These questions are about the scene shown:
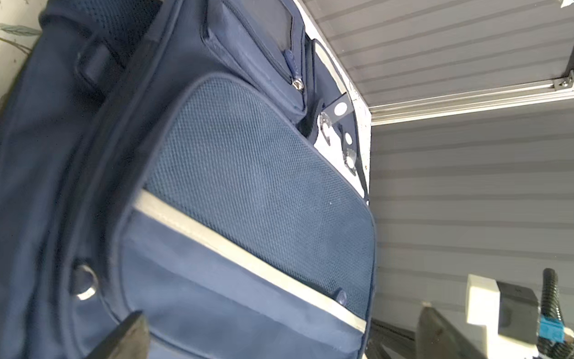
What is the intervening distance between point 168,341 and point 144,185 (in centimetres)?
7.9

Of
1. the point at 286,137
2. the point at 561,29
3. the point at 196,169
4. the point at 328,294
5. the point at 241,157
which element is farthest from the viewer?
the point at 561,29

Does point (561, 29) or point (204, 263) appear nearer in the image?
point (204, 263)

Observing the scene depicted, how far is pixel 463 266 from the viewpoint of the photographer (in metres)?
0.70

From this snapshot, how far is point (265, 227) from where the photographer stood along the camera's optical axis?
215 millimetres

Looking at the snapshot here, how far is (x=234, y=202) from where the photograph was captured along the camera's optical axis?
0.646ft

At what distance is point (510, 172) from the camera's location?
68.8 cm

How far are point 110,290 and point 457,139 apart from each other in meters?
0.80

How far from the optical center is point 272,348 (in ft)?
0.72

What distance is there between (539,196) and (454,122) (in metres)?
0.23

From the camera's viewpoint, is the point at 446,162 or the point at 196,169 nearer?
the point at 196,169

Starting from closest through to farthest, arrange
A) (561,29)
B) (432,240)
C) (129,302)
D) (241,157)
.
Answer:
1. (129,302)
2. (241,157)
3. (561,29)
4. (432,240)

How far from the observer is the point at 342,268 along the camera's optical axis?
28.1 cm

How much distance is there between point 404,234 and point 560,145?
0.37 meters

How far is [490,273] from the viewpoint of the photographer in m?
0.67

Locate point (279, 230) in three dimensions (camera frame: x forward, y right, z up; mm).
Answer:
(225, -6, -33)

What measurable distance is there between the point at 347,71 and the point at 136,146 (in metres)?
0.65

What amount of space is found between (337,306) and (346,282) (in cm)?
2.5

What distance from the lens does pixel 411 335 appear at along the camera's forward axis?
288 mm

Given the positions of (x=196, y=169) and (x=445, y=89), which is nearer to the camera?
(x=196, y=169)

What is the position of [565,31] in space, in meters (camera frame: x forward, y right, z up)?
(0.539, 0.499, 0.250)

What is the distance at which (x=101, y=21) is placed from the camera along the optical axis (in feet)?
0.60

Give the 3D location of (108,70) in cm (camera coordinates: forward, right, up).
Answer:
(18.8, -11.4, 6.6)
